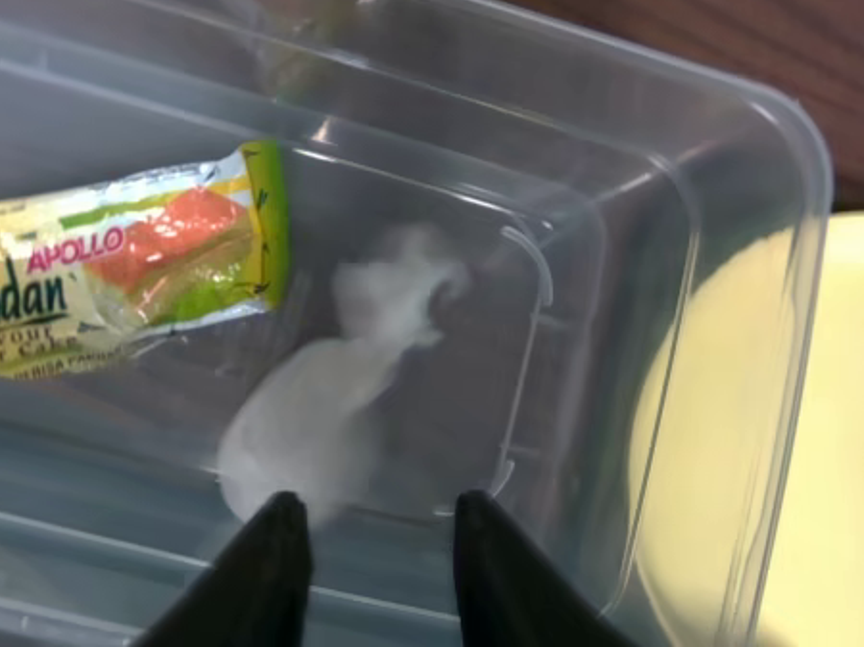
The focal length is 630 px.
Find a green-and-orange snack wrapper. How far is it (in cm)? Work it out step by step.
Pixel: (72, 263)
Opposite edges: (48, 194), (88, 366)
Apparent span = √((88 - 48)² + (366 - 194)²) = 177 px
True span ≈ 5.4 cm
Distance from the camera = focal length × true span / apparent span = 630 × 5.4 / 177 = 19.2 cm
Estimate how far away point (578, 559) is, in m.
0.22
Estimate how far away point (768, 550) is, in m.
0.22
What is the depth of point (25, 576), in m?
0.20
